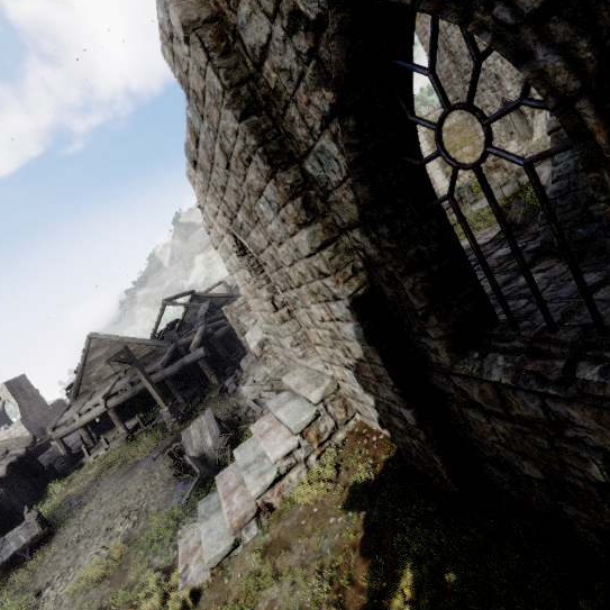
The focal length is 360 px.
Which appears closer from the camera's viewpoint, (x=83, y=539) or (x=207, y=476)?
(x=207, y=476)

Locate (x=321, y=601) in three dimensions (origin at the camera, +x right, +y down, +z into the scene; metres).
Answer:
(0.25, 4.48, 5.32)

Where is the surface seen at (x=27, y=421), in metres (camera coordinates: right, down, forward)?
(-27.65, 11.68, 35.78)

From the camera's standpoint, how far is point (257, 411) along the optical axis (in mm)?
13143

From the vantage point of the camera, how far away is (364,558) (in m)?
5.36

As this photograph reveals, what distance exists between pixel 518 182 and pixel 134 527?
18.4m

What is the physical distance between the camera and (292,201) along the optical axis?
416cm

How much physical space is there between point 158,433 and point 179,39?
18631mm

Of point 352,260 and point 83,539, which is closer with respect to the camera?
point 352,260

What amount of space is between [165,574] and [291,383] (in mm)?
4895

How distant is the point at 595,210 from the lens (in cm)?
635

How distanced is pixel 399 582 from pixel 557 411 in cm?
349

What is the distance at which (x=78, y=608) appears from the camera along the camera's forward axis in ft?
28.2

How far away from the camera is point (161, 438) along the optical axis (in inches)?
692

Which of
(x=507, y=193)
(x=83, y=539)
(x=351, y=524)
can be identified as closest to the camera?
(x=351, y=524)

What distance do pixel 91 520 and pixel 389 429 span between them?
13.2 meters

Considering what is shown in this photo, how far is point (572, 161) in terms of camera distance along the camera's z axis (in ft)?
22.3

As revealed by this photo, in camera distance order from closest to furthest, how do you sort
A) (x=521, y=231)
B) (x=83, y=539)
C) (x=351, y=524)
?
(x=351, y=524) → (x=521, y=231) → (x=83, y=539)

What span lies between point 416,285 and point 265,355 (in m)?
10.3

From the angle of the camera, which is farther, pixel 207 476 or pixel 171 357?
pixel 171 357

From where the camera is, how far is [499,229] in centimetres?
1156

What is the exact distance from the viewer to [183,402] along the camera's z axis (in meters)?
20.1

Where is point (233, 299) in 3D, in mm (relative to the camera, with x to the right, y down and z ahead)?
(-6521, -469, 32663)
